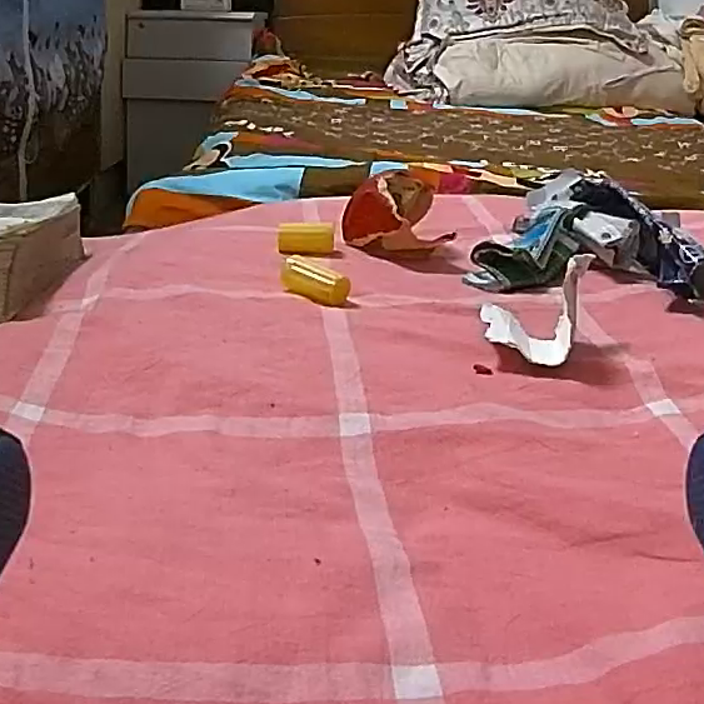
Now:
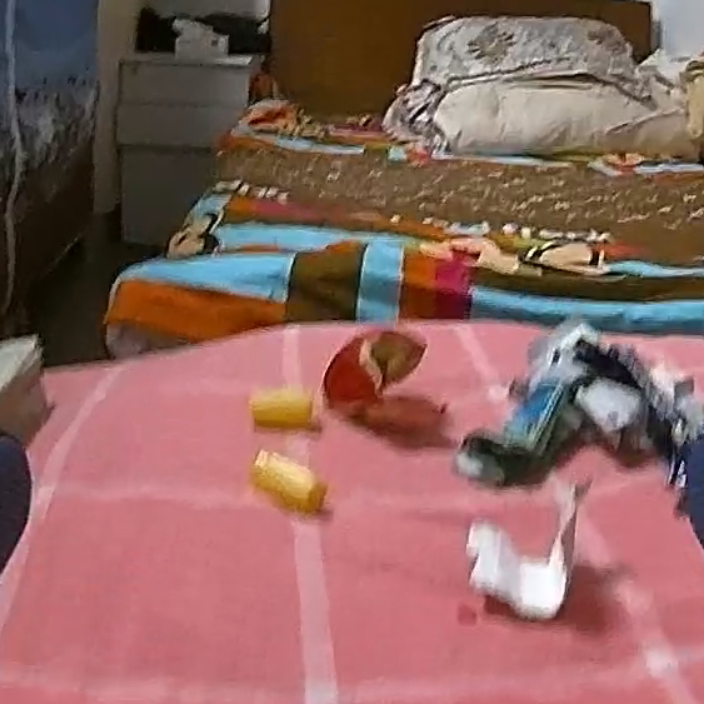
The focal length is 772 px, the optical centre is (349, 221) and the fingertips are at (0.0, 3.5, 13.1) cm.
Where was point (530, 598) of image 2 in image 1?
[539, 356]
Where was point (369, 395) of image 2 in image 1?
[385, 225]
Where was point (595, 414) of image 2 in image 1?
[594, 237]
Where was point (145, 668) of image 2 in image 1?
[189, 407]
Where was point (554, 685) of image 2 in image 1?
[568, 421]
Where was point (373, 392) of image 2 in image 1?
[389, 219]
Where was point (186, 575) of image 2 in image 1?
[225, 344]
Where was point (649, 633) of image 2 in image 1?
[651, 389]
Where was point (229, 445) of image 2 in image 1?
[258, 262]
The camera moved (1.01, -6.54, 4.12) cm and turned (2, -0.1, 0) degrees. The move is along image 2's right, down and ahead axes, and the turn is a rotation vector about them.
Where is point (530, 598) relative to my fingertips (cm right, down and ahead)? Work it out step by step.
Match in image 1: (539, 356)
Lens distortion: too large to triangulate
Depth: about 22.4 cm
Right of the camera: about 5.9 cm
Down from the camera: about 12.2 cm
Offset = (right, down, depth) - fingertips = (5.9, 12.2, 22.4) - (0.0, 3.5, 13.1) = (5.9, 8.7, 9.3) cm
Between the fingers? no
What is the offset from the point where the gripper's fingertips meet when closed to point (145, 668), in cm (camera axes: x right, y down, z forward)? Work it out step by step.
Match in image 1: (189, 407)
Lens distortion: too large to triangulate
Depth: about 19.7 cm
Right of the camera: about -6.1 cm
Down from the camera: about 13.4 cm
Offset = (right, down, depth) - fingertips = (-6.1, 13.4, 19.7) - (0.0, 3.5, 13.1) = (-6.1, 9.9, 6.6) cm
Between the fingers? no
